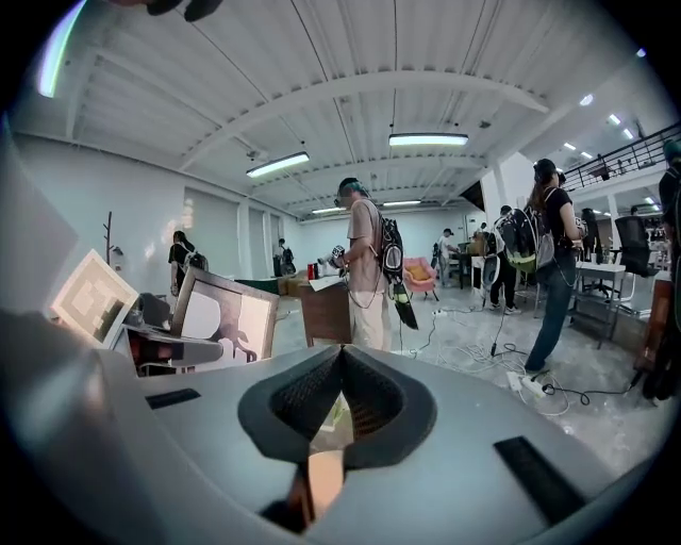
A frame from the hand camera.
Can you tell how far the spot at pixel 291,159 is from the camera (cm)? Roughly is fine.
206 centimetres.
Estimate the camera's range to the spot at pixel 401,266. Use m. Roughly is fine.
1.05 metres.
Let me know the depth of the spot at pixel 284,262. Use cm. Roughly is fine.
454 centimetres.
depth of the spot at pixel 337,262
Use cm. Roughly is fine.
120 centimetres.
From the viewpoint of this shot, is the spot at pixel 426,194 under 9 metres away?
Yes.
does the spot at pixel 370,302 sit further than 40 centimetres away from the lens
Yes.
